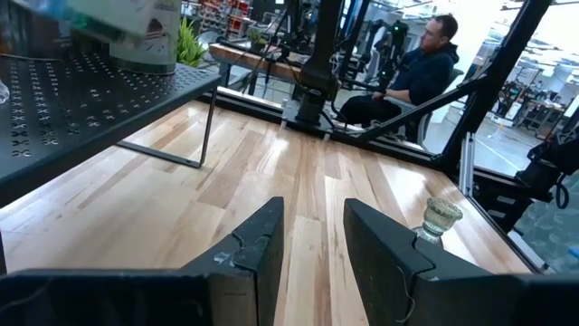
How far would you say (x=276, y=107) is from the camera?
0.788 m

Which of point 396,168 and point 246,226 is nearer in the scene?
point 246,226

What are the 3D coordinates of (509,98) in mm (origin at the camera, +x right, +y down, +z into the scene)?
(2790, -862, 3707)

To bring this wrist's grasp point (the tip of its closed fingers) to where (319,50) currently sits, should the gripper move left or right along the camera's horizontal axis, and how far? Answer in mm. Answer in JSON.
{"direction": "right", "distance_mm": 49}

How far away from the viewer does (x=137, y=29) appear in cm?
28.9

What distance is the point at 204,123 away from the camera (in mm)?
608

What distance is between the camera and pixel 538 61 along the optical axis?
357.5 centimetres

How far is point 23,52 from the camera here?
255 mm

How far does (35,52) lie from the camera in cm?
25.9

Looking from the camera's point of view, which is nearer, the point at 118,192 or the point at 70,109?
the point at 70,109

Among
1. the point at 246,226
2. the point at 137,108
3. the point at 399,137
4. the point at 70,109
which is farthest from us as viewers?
the point at 399,137

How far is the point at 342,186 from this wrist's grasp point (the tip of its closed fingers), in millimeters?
412

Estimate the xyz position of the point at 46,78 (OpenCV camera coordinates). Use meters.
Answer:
(-0.197, -0.070, 0.233)

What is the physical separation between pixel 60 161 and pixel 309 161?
0.451 meters

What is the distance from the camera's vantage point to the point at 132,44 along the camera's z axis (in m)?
0.294

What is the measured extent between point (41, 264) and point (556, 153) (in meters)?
0.968

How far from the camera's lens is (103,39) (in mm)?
292

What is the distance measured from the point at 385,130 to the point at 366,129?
0.046 m

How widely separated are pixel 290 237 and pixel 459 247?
26.7 centimetres

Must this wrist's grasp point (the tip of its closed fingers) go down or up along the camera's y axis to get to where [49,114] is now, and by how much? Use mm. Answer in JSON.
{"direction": "up", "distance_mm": 51}

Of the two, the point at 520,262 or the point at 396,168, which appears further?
the point at 396,168

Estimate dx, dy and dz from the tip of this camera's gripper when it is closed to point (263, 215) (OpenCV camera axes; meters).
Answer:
(-0.018, -0.004, -0.022)

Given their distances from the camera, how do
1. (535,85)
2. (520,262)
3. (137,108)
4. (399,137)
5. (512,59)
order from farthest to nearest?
1. (535,85)
2. (399,137)
3. (512,59)
4. (520,262)
5. (137,108)

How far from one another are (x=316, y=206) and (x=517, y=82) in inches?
173.81

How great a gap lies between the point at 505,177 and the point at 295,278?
71.9cm

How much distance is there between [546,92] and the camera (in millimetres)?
3475

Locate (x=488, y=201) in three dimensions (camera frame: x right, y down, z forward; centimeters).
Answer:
(50.2, 9.1, 74.2)
